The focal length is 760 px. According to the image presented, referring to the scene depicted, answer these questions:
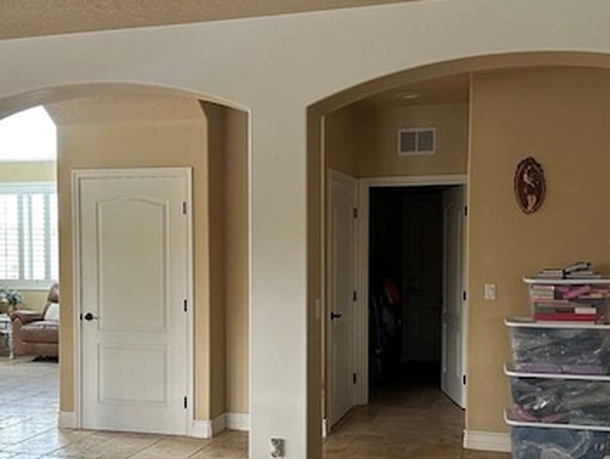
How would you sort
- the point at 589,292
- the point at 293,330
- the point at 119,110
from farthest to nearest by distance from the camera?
the point at 119,110, the point at 589,292, the point at 293,330

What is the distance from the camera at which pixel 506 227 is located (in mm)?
5424

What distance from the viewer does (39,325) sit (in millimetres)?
9900

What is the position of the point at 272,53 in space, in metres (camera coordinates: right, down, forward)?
(-0.17, -0.92, 4.04)

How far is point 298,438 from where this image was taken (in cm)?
399

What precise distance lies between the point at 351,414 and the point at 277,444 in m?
2.62

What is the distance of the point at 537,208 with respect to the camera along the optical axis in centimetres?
536

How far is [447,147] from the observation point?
21.6ft

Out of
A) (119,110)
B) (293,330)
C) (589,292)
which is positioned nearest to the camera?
(293,330)

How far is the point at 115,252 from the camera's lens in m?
6.04

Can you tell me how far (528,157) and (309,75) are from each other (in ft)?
6.88

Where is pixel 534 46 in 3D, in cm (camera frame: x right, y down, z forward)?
(107, -85, 364)

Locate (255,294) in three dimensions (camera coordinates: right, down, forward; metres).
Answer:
(-0.27, 0.35, 4.06)

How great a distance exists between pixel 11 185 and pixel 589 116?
29.2 feet

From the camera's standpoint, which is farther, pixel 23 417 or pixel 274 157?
pixel 23 417

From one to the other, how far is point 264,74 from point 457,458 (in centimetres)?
297

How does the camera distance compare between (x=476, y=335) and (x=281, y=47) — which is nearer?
(x=281, y=47)

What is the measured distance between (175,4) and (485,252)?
286 cm

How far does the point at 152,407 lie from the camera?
594 cm

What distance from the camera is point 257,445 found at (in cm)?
405

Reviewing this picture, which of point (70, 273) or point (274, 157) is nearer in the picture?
point (274, 157)

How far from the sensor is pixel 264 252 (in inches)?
160

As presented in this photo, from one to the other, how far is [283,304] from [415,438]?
2.30m
